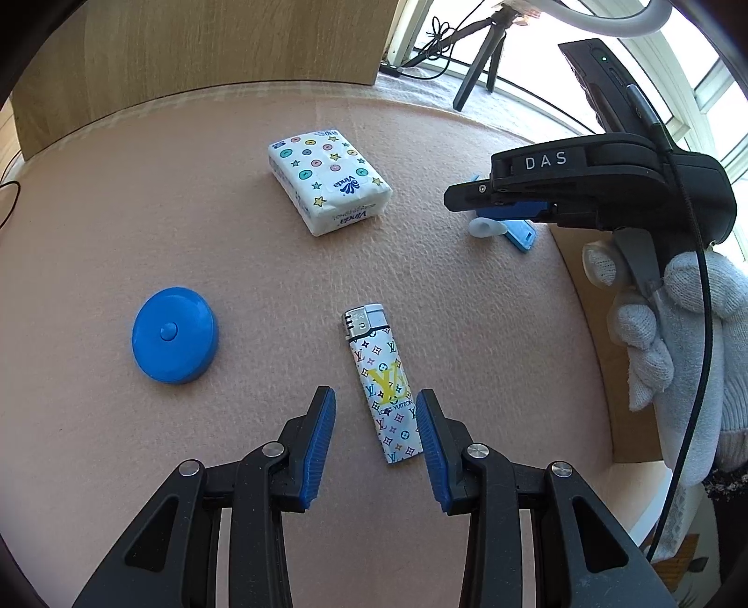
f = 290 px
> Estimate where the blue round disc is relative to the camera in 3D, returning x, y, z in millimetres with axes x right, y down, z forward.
-98, 5, 116
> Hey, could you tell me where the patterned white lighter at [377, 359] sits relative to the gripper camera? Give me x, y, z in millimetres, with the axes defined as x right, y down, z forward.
1, 20, 140
